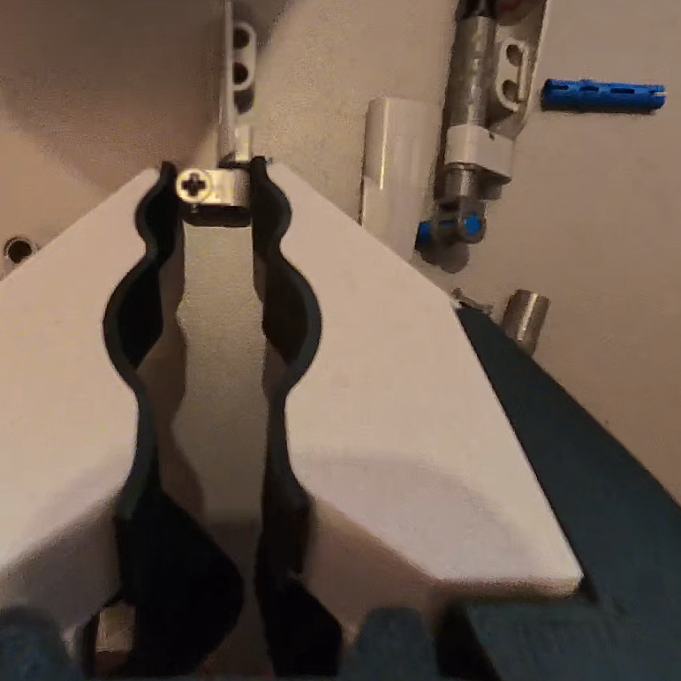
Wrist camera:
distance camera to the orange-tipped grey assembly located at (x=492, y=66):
14.8 centimeters
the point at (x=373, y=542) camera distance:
7.0 centimeters
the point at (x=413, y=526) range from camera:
7.3 centimeters
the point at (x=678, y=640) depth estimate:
6.9 centimeters
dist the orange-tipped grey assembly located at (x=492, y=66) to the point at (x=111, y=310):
9.9 centimeters
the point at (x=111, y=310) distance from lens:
9.1 centimeters
